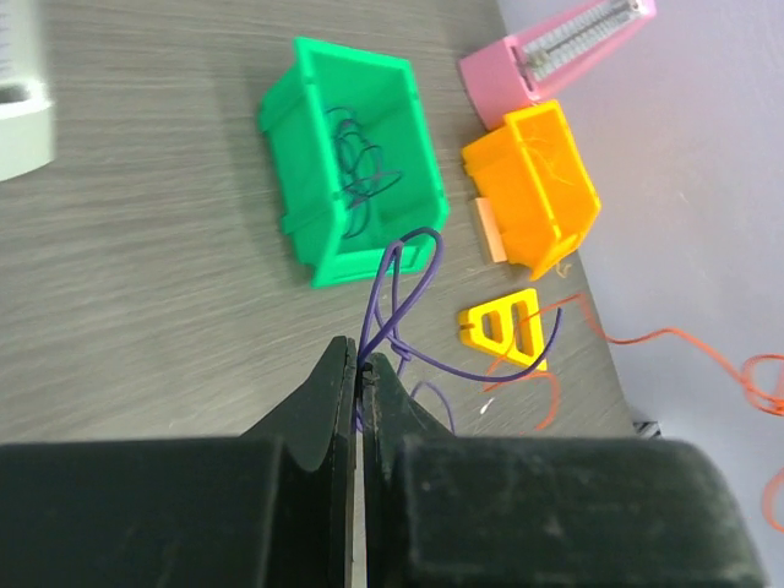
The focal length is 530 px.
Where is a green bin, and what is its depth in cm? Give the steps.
Location: (338, 76)
Opposite edges: (277, 171), (427, 135)
Span in the image = sqrt((427 - 277)^2 + (171 - 135)^2) = 154 px
Physical span: about 13.1 cm
Depth = focal length * physical span / span in the image = 530 * 13.1 / 154 = 45.1 cm
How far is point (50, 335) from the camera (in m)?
0.318
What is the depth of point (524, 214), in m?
0.582
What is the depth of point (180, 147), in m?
0.396
